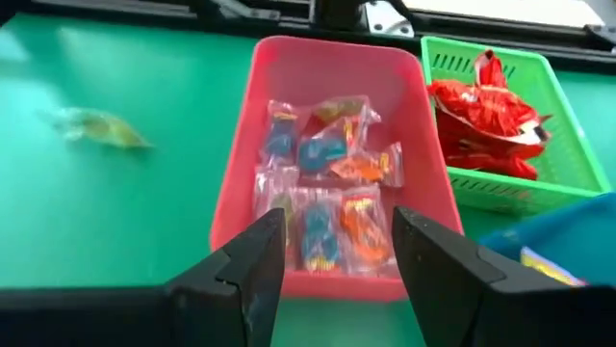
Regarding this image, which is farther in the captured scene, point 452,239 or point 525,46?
point 525,46

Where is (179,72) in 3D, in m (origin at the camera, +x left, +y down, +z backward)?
(0.129, -0.102, -0.314)

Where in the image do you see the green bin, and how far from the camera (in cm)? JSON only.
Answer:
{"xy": [568, 153], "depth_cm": 22.6}

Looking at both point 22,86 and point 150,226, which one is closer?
point 150,226

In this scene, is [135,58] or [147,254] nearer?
[147,254]

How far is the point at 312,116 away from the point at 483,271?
233mm

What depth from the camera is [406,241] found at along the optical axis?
9.2cm

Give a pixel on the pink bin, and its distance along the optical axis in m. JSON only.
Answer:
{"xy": [331, 71], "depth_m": 0.266}

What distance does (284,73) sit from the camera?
26.8 cm

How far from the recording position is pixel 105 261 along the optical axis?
8.00 inches

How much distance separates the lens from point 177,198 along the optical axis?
9.22 inches

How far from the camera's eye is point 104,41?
33.4 centimetres

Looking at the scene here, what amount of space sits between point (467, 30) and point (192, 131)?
349 millimetres

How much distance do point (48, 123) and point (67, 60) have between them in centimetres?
8.8

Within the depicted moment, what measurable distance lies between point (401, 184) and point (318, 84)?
0.113 metres

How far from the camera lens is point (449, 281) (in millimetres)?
70

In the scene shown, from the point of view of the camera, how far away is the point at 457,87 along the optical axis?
22.4 centimetres

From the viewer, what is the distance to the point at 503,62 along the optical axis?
0.937 ft

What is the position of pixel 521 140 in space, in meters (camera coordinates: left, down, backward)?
(-0.137, -0.021, -0.199)
